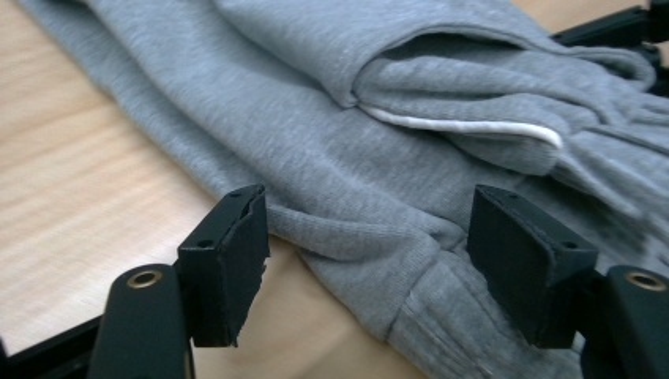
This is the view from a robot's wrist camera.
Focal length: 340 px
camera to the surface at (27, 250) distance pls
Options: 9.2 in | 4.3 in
4.3 in

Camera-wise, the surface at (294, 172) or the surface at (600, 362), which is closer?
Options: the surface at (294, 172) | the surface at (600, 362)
the surface at (600, 362)

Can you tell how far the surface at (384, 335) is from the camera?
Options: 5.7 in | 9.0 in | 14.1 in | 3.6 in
3.6 in

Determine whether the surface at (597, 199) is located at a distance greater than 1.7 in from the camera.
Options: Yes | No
Yes

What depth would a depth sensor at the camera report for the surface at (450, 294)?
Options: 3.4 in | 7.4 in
3.4 in

